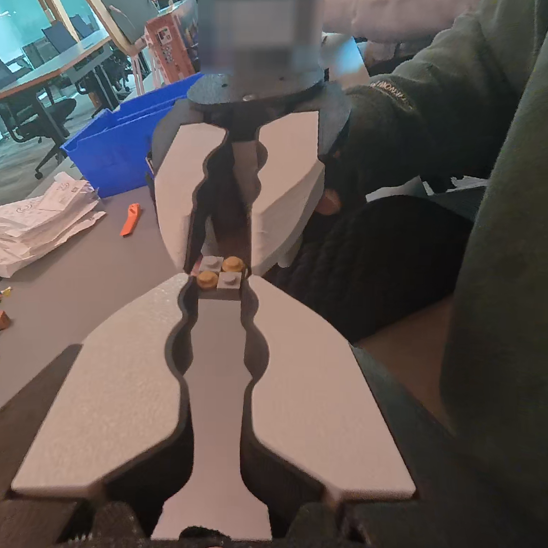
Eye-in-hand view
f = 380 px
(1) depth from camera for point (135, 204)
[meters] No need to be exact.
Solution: 0.59 meters
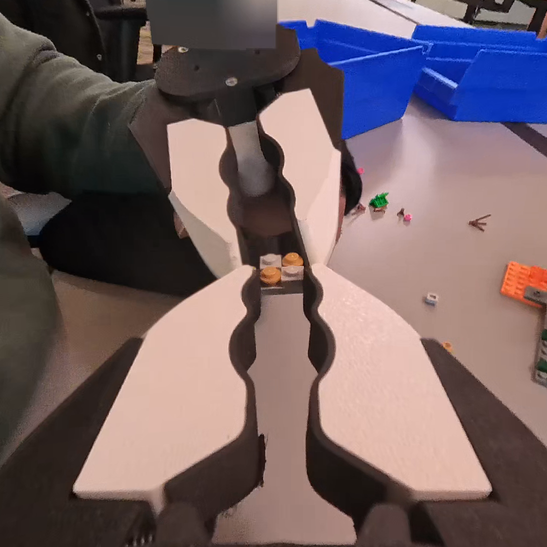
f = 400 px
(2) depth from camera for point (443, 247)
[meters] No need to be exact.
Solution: 0.36 meters
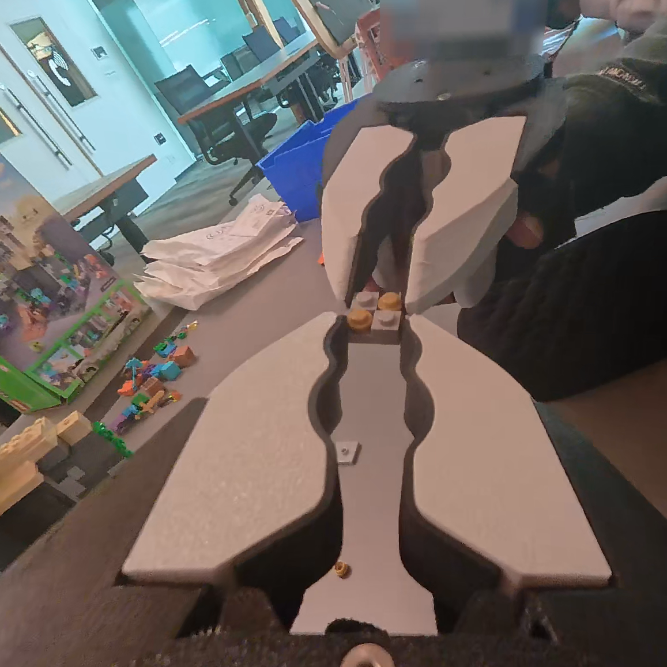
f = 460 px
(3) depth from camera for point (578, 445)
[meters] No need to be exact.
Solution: 0.08 meters
